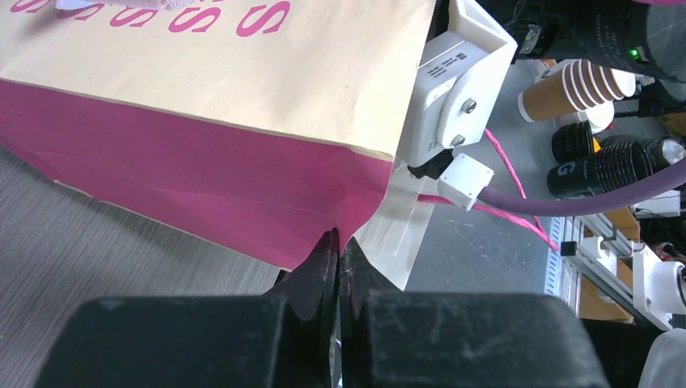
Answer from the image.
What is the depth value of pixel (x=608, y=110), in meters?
0.720 meters
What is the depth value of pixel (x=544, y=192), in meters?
0.673 meters
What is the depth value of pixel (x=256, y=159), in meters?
0.120 meters
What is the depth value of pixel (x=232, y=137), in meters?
0.116 meters
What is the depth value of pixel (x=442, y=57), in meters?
0.132 meters
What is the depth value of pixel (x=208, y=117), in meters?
0.113 meters
